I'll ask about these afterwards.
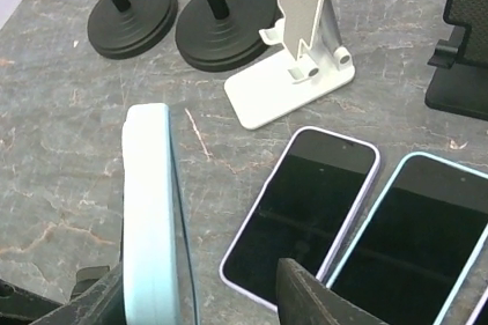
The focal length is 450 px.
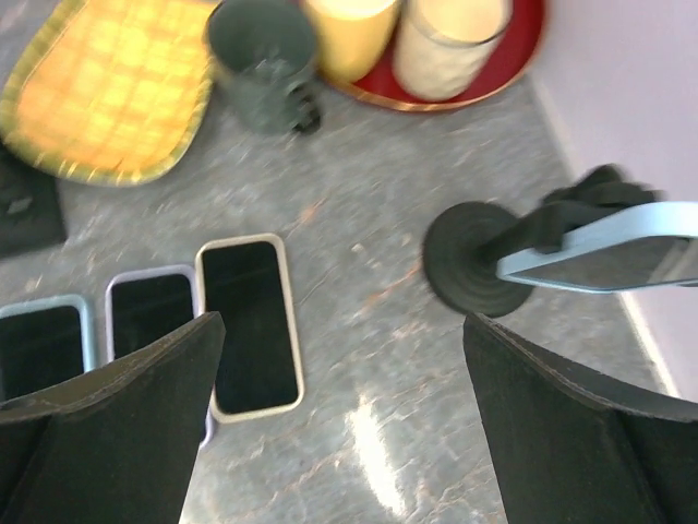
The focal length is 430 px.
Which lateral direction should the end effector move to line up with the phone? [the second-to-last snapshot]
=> right
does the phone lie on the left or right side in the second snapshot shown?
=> left
